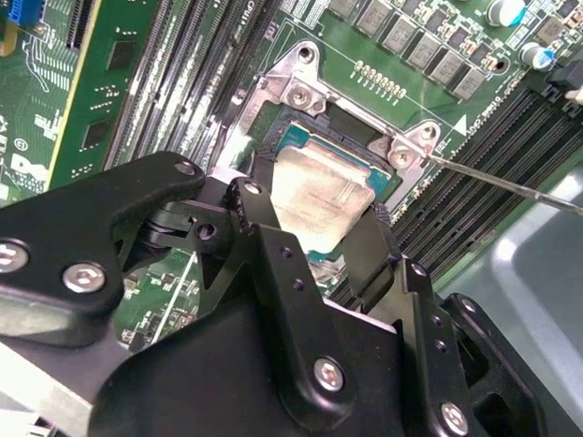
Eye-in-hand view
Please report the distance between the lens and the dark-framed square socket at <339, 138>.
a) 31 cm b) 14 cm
b
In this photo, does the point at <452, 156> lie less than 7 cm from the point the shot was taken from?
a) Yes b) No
b
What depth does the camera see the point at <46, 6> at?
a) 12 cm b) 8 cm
a
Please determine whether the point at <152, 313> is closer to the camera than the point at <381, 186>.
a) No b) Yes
a
